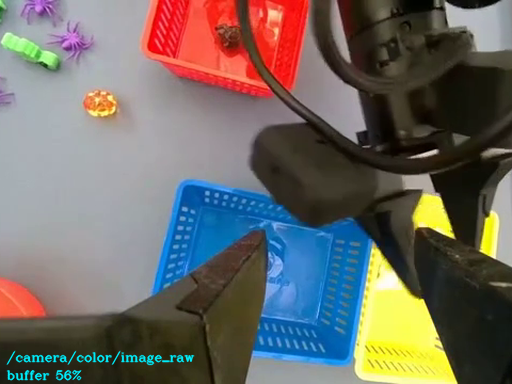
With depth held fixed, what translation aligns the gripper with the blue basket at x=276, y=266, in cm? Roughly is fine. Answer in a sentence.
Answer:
To line the gripper up with the blue basket at x=276, y=266, it should move 4 centimeters left and 12 centimeters down.
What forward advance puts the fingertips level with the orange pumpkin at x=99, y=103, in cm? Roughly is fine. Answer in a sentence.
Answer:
Only counting the approach direction, the orange pumpkin at x=99, y=103 is forward of the fingertip plane by 19 centimeters.
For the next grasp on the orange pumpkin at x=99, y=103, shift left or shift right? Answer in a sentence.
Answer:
The side of the gripper that the orange pumpkin at x=99, y=103 is on is the left.
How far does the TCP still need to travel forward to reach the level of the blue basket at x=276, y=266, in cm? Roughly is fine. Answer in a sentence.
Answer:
The forward distance from the fingertips along the gripper's pointing direction to the blue basket at x=276, y=266 is 17 centimeters.
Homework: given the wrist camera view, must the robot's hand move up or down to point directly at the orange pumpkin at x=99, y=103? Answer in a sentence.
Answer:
In the gripper's camera frame, the direction toward the orange pumpkin at x=99, y=103 is up.
